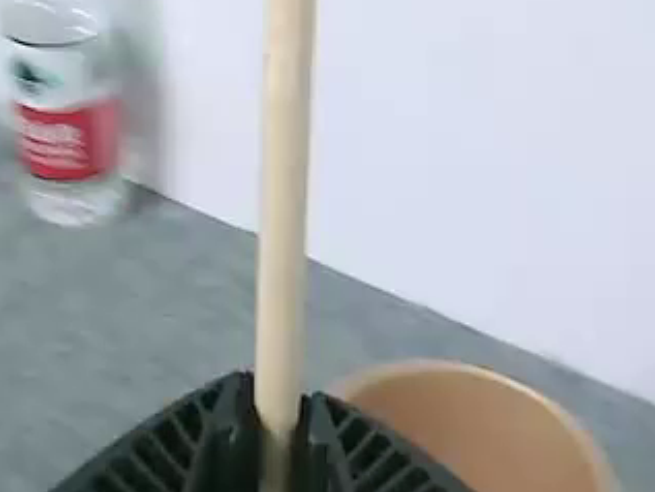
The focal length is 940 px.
<question>From this vantage point, how far off is the stick seen at x=282, y=129? Reply in plain English.</question>
<answer>I'd say 11.8 centimeters.</answer>
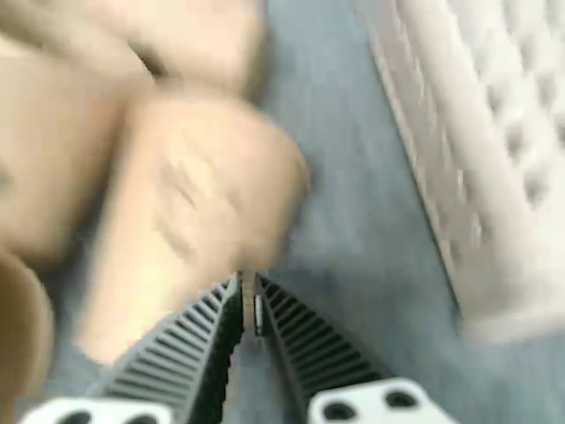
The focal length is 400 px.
<question>From this vantage point, how far off is point x=335, y=18? Reply in plain English.</question>
<answer>I'd say 20.9 centimeters.</answer>
